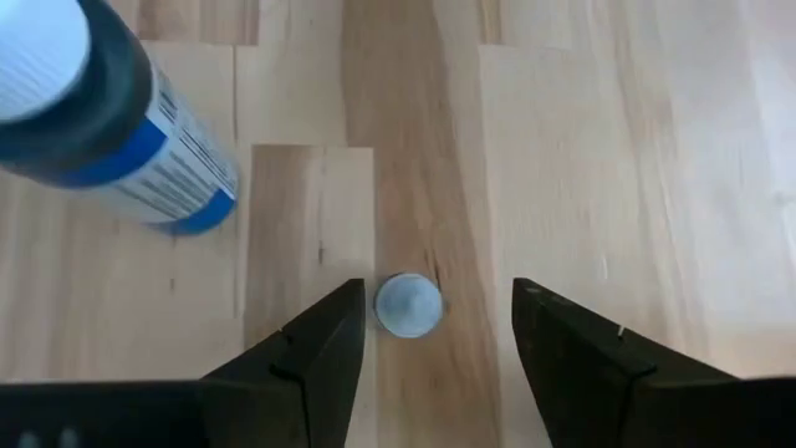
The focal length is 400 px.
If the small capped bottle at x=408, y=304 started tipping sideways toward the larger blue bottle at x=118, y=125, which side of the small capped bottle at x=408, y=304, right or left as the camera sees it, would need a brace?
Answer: left
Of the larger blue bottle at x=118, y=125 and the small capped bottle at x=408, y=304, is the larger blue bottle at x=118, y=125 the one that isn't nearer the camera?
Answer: no
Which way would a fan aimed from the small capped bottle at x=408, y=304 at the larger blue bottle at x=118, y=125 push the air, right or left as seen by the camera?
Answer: left
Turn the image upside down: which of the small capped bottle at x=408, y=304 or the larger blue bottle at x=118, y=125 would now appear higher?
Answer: the small capped bottle
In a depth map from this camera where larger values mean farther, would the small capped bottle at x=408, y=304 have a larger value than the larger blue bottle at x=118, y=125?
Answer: yes
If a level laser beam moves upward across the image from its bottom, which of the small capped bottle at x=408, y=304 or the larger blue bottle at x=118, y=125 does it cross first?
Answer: the small capped bottle
